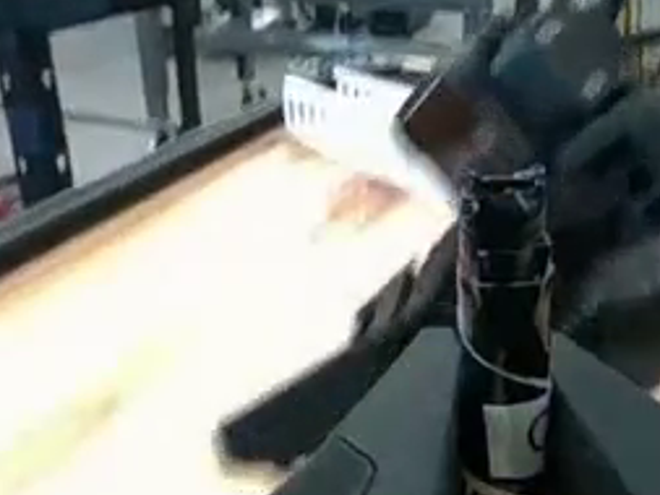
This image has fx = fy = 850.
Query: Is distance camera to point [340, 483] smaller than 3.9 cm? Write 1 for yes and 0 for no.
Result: 0
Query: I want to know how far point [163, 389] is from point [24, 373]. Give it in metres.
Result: 0.064 m
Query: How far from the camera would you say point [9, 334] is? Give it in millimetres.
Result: 413 mm
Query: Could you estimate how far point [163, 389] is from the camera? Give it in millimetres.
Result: 366 mm
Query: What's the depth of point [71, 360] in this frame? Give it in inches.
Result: 15.4 in
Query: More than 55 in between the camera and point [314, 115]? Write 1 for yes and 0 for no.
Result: 0
